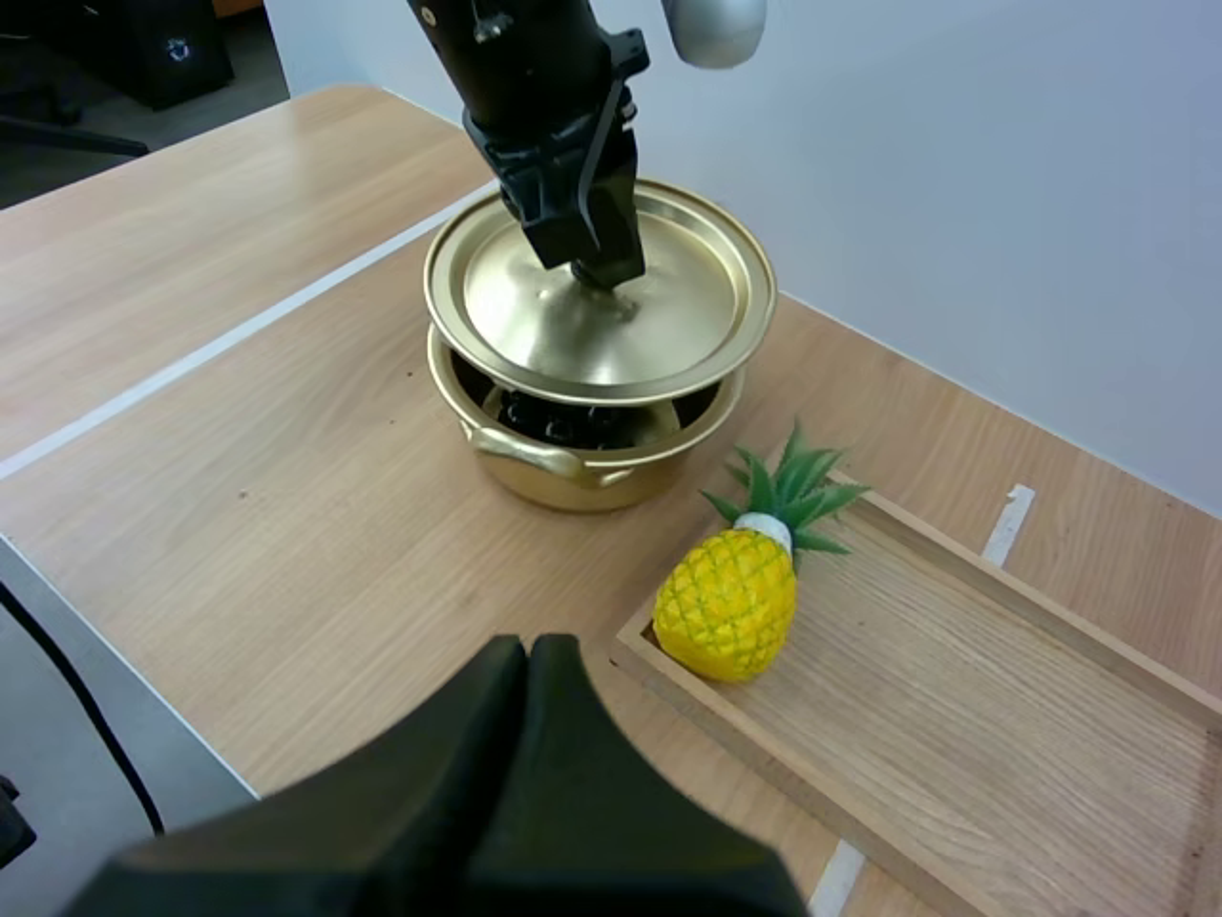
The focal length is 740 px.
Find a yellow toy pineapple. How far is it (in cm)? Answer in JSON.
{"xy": [722, 612], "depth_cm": 30.5}
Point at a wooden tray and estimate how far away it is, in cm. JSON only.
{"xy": [1020, 765], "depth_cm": 33.3}
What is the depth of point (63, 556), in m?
0.362
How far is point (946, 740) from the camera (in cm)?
33.8
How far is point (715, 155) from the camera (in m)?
0.511
